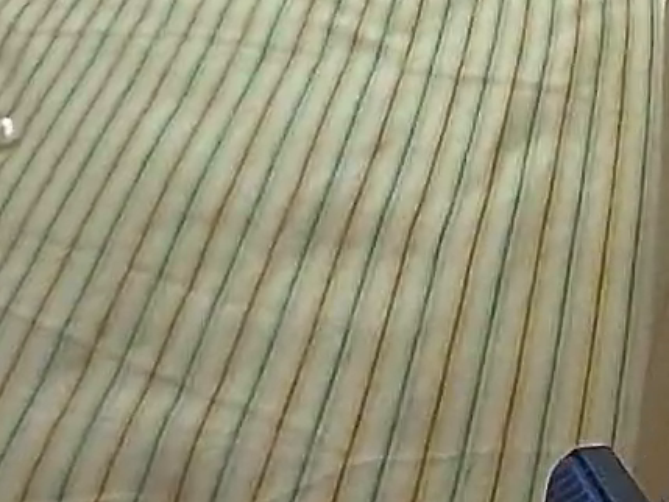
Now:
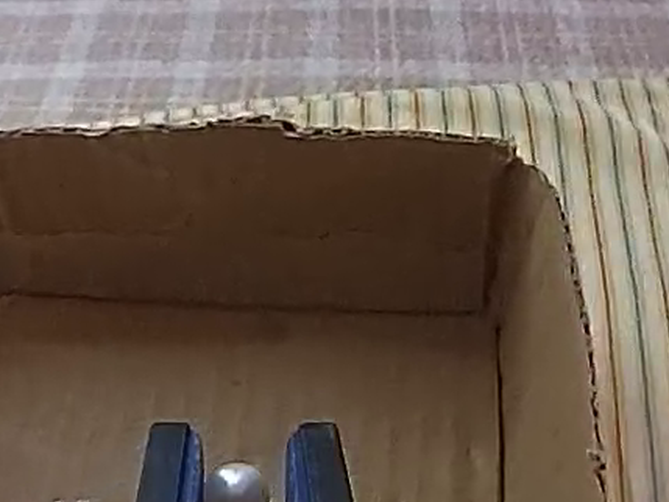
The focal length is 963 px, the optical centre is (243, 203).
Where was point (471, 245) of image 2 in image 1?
out of view
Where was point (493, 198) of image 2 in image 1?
out of view
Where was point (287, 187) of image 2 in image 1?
out of view
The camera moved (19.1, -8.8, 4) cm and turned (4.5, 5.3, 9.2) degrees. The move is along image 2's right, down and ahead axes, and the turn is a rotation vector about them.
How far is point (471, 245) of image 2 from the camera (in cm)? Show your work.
Same point in image 1: out of view, so can't triangulate
Depth by eye ≈ 24.4 cm
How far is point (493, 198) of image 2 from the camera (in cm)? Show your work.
Same point in image 1: out of view, so can't triangulate
Depth by eye ≈ 23.2 cm
